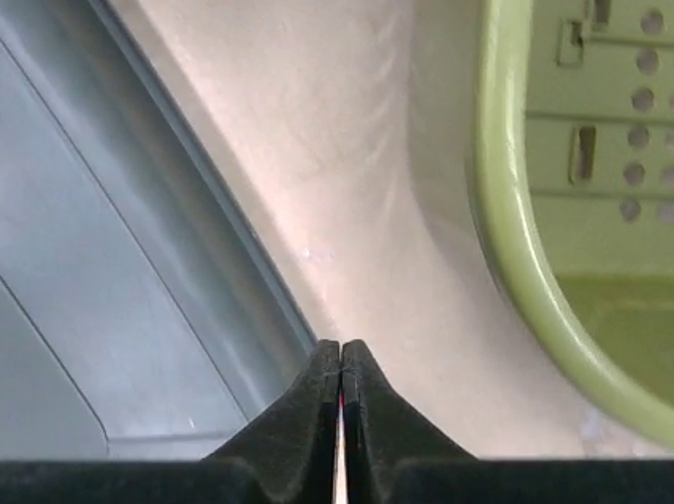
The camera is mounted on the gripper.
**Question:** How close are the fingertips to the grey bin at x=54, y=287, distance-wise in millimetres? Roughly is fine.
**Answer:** 119

